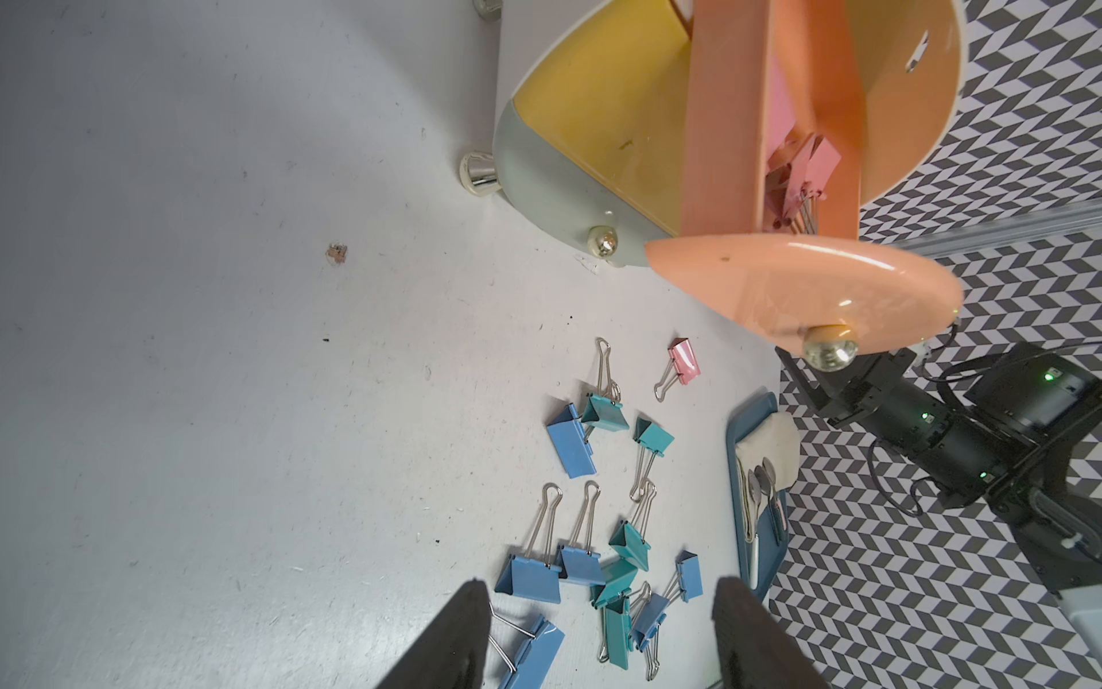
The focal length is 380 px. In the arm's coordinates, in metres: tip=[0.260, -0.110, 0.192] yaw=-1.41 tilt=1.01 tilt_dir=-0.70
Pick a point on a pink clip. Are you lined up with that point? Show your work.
Pink clip: at (683, 360)
Where the gripper would land if it went straight down: (335, 495)
Gap right in the image ≈ 0.376 m
Gap up in the image ≈ 0.104 m
Image right, in the arm's axes = (cos(yaw), sin(yaw)) = (cos(-1.41), sin(-1.41)) = (0.160, -0.987)
Image up, in the arm's axes = (-sin(yaw), cos(yaw)) = (0.987, 0.160)
Move = gap right × image right + gap up × image up = 0.376 × (0.160, -0.987) + 0.104 × (0.987, 0.160) = (0.163, -0.354) m
New position = tip + move = (0.260, -0.110) + (0.163, -0.354) = (0.423, -0.464) m
Distance to move = √(0.163² + (-0.354)²) = 0.390 m
Lined up (within 0.02 m)? 0.390 ≥ 0.02, so no
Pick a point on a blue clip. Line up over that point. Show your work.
Blue clip: at (530, 577)
Where the gripper would land if it went straight down: (335, 495)
Gap right in the image ≈ 0.130 m
Gap up in the image ≈ -0.073 m
Image right, in the arm's axes = (cos(yaw), sin(yaw)) = (cos(-1.41), sin(-1.41)) = (0.160, -0.987)
Image up, in the arm's axes = (-sin(yaw), cos(yaw)) = (0.987, 0.160)
Move = gap right × image right + gap up × image up = 0.130 × (0.160, -0.987) + (-0.073) × (0.987, 0.160) = (-0.051, -0.140) m
New position = tip + move = (0.260, -0.110) + (-0.051, -0.140) = (0.209, -0.250) m
Distance to move = √((-0.051)² + (-0.140)²) = 0.149 m
Lined up before the move (within 0.02 m)? 0.149 ≥ 0.02, so no
